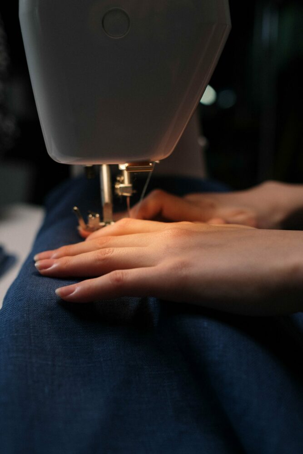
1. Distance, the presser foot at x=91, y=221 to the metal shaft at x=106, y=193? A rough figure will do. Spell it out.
One inch
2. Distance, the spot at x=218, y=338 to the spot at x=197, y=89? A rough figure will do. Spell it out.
Five inches
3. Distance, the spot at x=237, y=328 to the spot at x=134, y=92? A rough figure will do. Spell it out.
Five inches
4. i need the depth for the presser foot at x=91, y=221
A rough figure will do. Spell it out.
Fifteen inches
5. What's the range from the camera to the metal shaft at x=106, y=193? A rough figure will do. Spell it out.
Fifteen inches
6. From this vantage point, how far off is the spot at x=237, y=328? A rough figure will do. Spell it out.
Twelve inches
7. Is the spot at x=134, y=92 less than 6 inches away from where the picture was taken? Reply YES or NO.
NO
